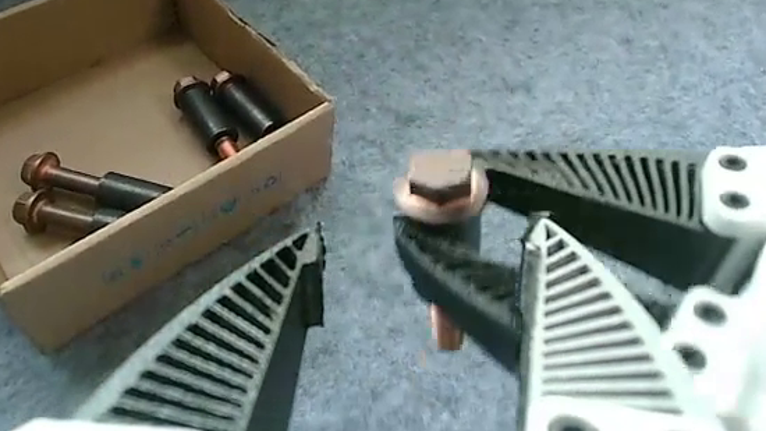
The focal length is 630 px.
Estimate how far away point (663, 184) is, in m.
0.140
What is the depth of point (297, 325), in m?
0.111
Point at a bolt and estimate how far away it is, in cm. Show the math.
Location: (438, 173)
Opposite edges: (408, 177), (471, 177)
Apparent span = 471 - 408 = 63 px
Actual span: about 1.4 cm
Distance = focal length * actual span / apparent span = 630 * 1.4 / 63 = 14.0 cm
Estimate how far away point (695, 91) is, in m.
0.386
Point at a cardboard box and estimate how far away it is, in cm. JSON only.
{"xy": [70, 73], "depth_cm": 35.6}
